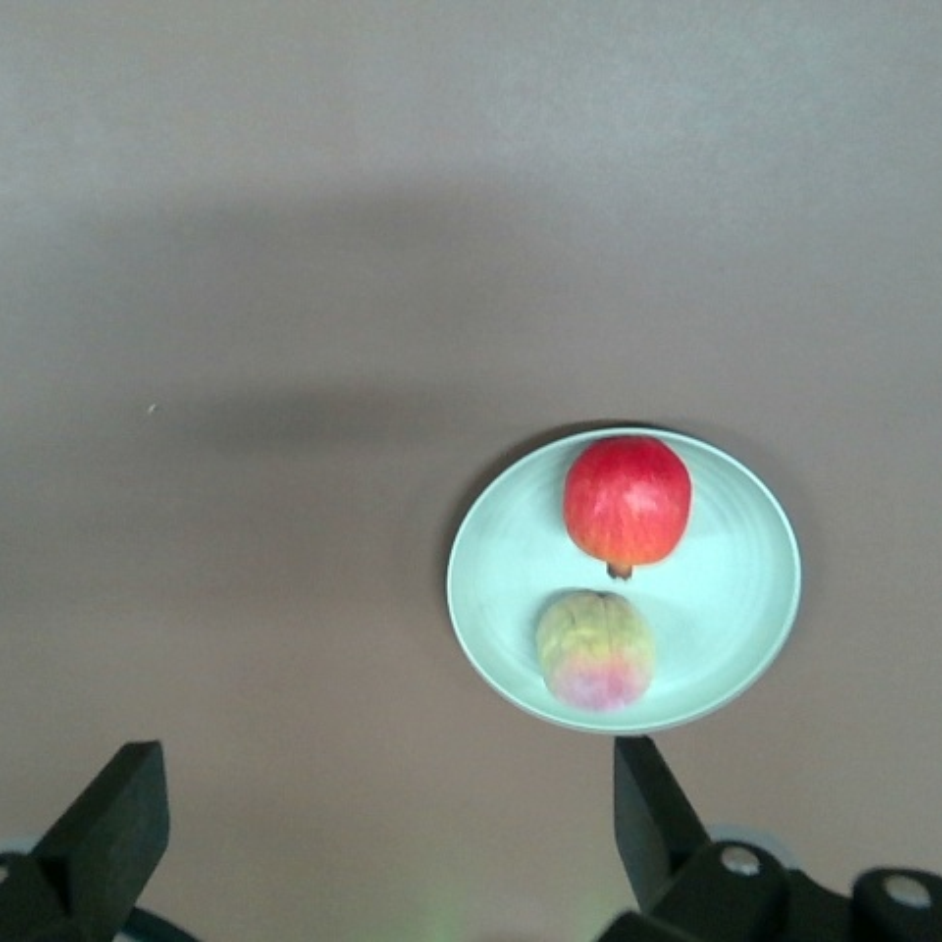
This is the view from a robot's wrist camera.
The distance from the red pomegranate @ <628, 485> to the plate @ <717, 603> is 14.5 cm.
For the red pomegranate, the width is 7.7 cm.
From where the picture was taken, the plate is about 51.3 cm away.
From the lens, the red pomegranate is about 42.5 cm away.
